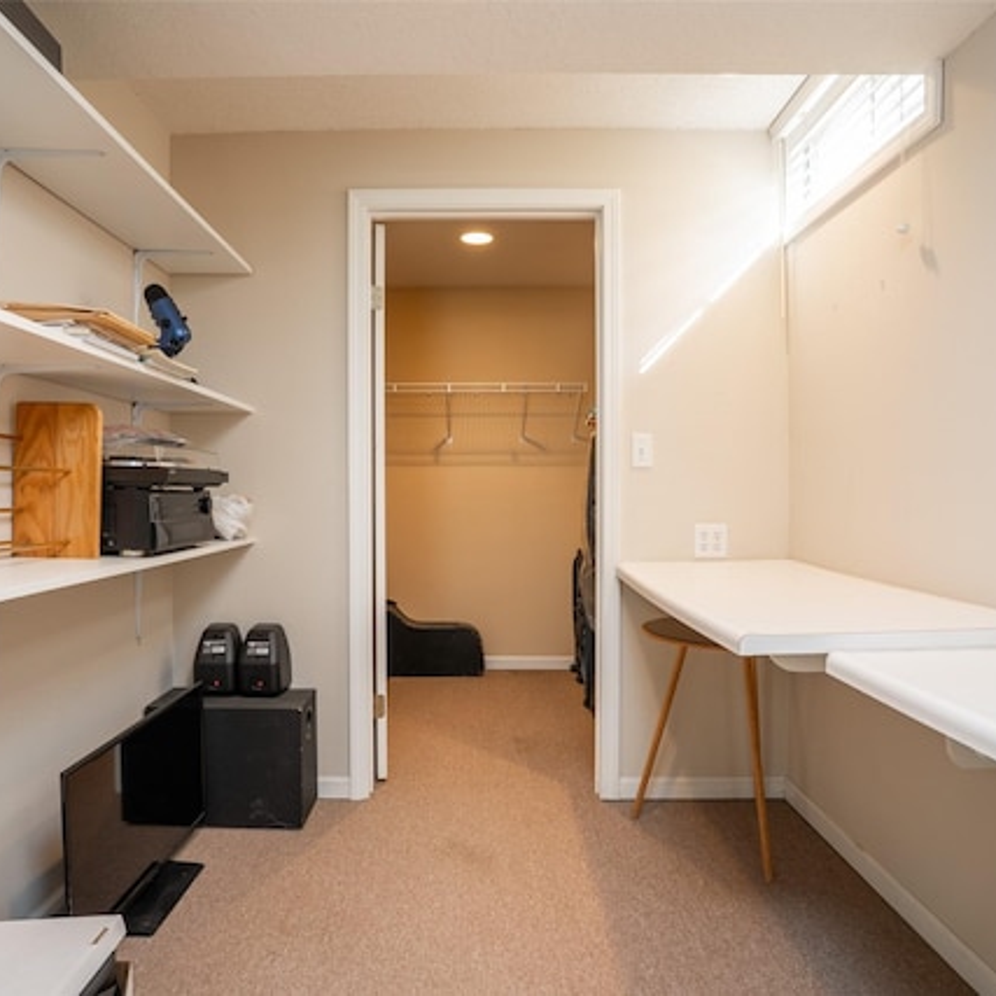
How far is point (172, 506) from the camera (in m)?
1.516
